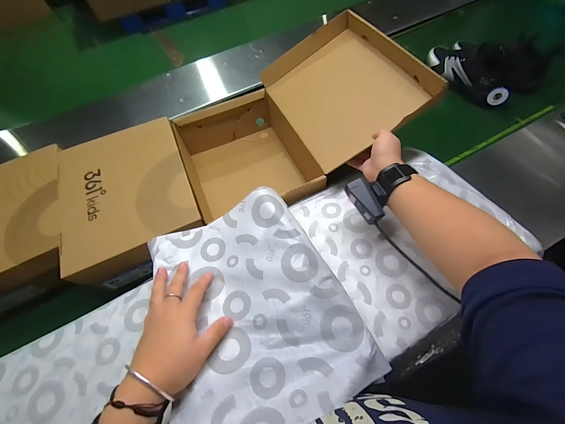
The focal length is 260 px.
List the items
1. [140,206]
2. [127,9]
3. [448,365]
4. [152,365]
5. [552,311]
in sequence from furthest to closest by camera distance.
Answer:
1. [127,9]
2. [140,206]
3. [448,365]
4. [152,365]
5. [552,311]

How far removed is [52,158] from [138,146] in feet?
0.62

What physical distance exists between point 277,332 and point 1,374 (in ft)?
1.34

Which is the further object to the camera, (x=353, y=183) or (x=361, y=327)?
(x=353, y=183)

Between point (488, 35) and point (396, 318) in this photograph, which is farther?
point (488, 35)

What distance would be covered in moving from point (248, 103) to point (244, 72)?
249mm

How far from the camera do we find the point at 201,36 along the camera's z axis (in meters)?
1.84

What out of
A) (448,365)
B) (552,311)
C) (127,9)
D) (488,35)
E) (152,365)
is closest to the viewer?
(552,311)

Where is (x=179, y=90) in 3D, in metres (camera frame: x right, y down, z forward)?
(-0.314, -0.371, 0.787)

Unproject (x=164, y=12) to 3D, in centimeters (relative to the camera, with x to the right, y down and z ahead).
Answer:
(-84.8, -144.6, 185.2)

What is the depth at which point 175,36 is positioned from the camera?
1.80 meters

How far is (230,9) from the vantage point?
72.03 inches

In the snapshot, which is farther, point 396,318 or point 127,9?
point 127,9

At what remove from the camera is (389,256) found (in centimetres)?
41.3

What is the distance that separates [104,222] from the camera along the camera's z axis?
0.48m

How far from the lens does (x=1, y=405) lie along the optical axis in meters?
0.35

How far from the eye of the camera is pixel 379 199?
378 mm

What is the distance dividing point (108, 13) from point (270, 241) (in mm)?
2259

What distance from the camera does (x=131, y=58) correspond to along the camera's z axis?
1.81 m

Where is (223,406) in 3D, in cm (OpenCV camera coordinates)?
(-5.7, 19.1, 25.4)

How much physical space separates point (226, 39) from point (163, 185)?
1.88 m

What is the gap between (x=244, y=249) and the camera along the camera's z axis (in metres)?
0.35

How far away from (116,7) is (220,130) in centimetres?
182.6
